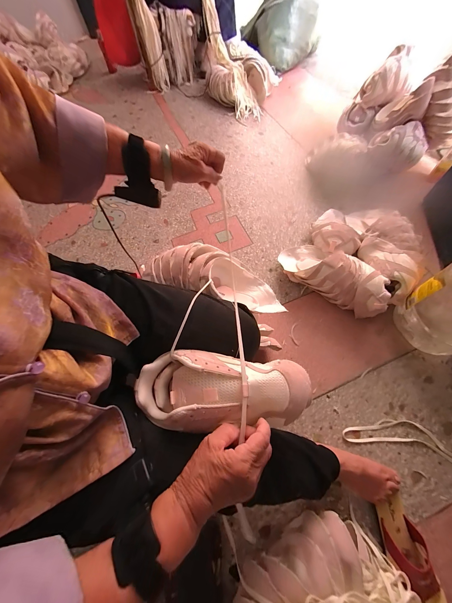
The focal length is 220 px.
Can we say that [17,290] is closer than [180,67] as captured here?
Yes

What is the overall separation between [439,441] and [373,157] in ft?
3.416

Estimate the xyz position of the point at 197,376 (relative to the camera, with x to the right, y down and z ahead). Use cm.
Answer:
(-4.1, 10.7, 31.0)

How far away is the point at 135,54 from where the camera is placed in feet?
4.699

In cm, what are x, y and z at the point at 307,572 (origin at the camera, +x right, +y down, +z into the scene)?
(14.8, 49.0, 39.6)

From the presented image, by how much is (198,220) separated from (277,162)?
55.3 centimetres

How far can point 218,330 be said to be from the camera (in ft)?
1.175

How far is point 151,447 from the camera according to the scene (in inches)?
11.04

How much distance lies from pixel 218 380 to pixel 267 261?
65.1 centimetres

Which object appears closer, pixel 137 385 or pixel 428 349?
pixel 137 385

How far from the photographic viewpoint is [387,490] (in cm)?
48.9

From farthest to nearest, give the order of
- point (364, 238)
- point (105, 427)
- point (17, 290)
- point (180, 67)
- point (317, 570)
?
point (180, 67), point (364, 238), point (317, 570), point (105, 427), point (17, 290)

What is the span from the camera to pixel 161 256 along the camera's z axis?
588 mm

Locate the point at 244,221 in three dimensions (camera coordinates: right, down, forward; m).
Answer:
(0.082, -0.351, 0.962)

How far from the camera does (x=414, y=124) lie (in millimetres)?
829

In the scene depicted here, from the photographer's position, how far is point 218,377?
0.999 ft

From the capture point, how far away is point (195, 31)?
1418mm

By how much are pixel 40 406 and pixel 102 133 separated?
13.02 inches

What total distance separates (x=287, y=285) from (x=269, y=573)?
0.707 m

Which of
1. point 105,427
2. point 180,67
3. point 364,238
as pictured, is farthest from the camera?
point 180,67

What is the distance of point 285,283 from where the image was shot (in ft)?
2.677

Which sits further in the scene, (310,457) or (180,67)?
(180,67)

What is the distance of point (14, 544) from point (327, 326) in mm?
761
